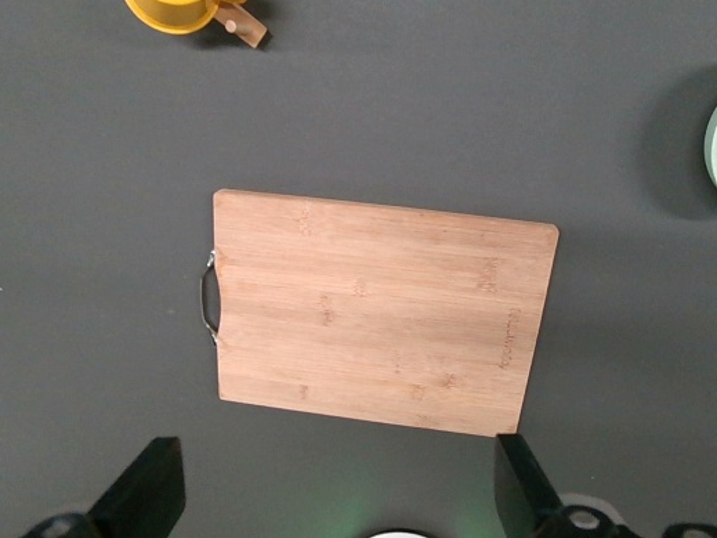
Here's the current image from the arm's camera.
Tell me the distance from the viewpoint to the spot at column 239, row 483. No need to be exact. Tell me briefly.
Along the camera's viewing axis, the spot at column 239, row 483 is 66 cm out.
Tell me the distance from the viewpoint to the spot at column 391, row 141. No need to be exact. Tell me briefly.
Along the camera's viewing axis, the spot at column 391, row 141 is 49 cm out.
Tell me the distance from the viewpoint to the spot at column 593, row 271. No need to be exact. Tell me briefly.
Along the camera's viewing axis, the spot at column 593, row 271 is 51 cm out.
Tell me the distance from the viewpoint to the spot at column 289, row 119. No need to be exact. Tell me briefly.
Along the camera's viewing axis, the spot at column 289, row 119 is 50 cm out.
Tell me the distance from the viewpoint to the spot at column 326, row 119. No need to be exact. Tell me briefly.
Along the camera's viewing axis, the spot at column 326, row 119 is 49 cm out.
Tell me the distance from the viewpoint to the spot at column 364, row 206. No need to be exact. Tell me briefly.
Along the camera's viewing axis, the spot at column 364, row 206 is 51 cm out.
